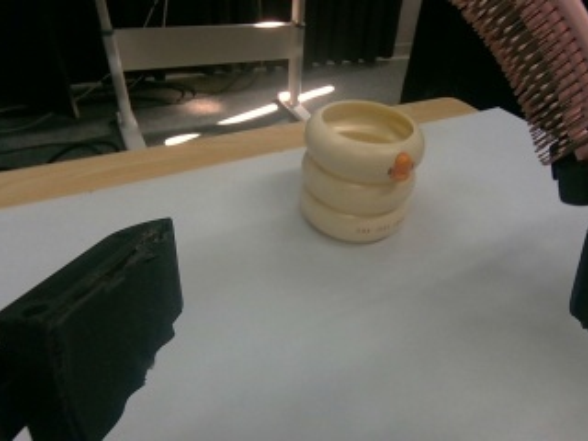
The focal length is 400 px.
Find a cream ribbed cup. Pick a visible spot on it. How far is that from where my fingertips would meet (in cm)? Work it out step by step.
Where the fingertips would meet: pixel (371, 247), depth ~ 11.4 cm
Cream ribbed cup: pixel (362, 169), depth ~ 30.8 cm
Forward = object depth - fingertip depth = 30.8 - 11.4 = 19.4 cm
Right of the fingertips ~ 1.0 cm
Down from the fingertips ~ -4.7 cm
Straight-line distance = sqrt(forward**2 + right**2 + down**2) = sqrt(19.4**2 + 1.0**2 + (-4.7)**2) = 20.0 cm
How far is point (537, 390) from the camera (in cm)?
27.2
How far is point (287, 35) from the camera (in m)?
1.752
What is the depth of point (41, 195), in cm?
38.6
